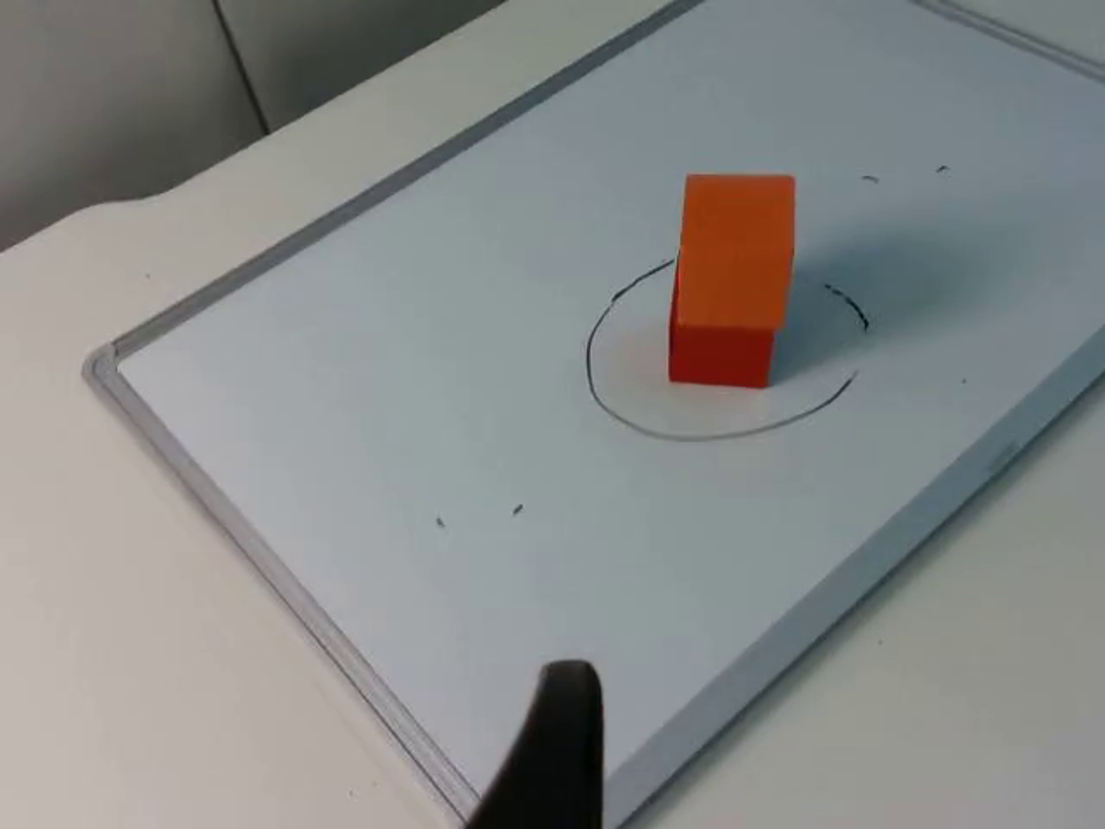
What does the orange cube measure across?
about 0.051 m

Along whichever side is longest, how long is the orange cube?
about 0.106 m

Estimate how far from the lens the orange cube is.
about 0.473 m

